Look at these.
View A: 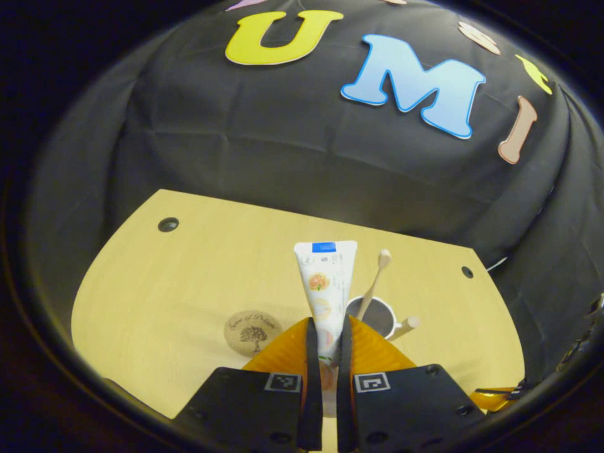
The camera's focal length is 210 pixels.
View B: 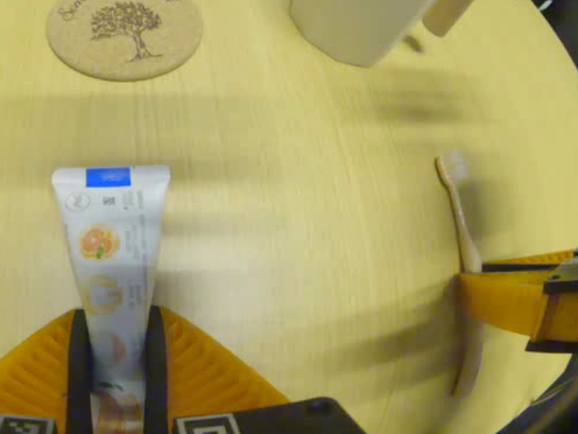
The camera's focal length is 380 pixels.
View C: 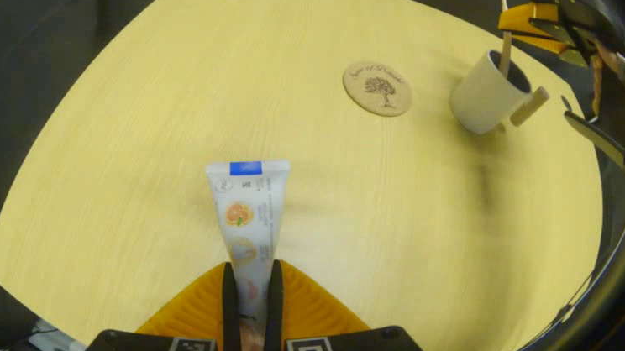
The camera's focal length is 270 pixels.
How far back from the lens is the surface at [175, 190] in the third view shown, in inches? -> Roughly 9.8 inches.
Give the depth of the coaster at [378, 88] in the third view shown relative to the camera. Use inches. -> Roughly 13.7 inches.
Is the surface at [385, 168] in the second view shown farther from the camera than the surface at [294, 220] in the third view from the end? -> No.
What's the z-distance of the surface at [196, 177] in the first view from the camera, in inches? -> Roughly 24.7 inches.
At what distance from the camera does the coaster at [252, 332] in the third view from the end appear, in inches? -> Roughly 11.4 inches.
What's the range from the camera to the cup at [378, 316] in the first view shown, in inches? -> Roughly 10.2 inches.
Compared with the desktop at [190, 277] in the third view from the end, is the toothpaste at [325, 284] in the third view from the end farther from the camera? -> No.
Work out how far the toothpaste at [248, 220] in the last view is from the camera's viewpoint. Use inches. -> Roughly 4.5 inches.
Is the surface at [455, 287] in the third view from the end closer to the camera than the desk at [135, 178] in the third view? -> No.
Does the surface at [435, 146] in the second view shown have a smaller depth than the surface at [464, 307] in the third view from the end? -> Yes.
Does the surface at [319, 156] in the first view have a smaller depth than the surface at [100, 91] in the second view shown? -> No.
